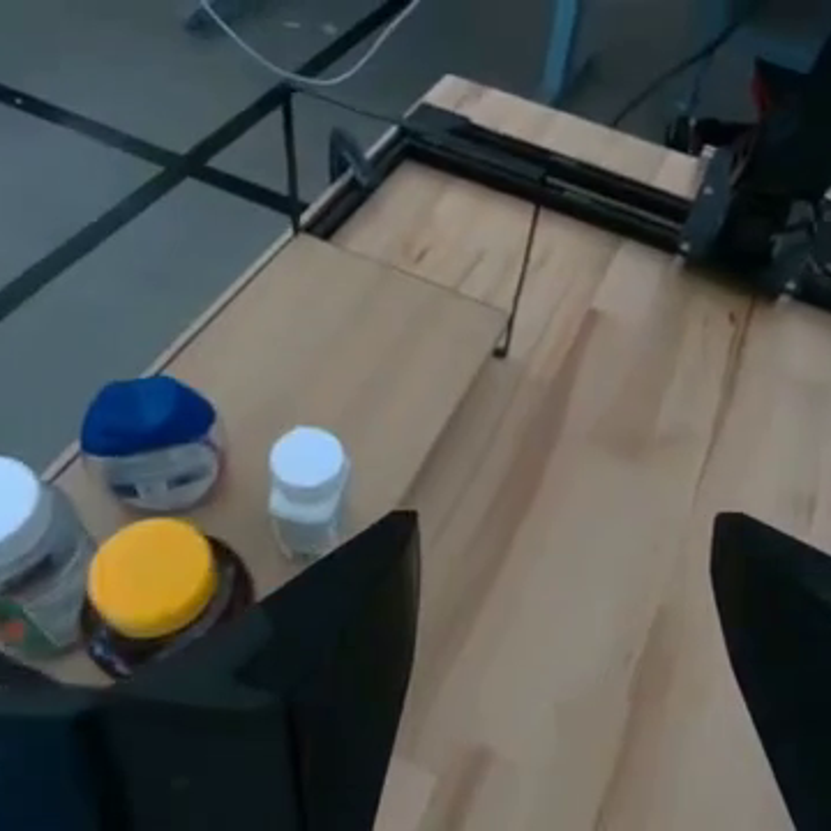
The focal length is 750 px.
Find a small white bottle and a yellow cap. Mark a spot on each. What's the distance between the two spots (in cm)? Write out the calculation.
Small white bottle: pixel (305, 460), depth ≈ 40.1 cm
Yellow cap: pixel (151, 573), depth ≈ 29.8 cm
Difference in the image plane ≈ 5.3 cm
Depth difference = 40.1 - 29.8 = 10.3 cm
Straight-line distance = √(difference in the image plane² + depth difference²) = √(5.3² + 10.3²) = 11.6 cm
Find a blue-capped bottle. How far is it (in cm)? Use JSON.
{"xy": [151, 425], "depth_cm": 39.7}
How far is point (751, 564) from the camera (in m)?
0.094
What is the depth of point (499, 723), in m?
0.455
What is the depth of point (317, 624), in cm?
7.0
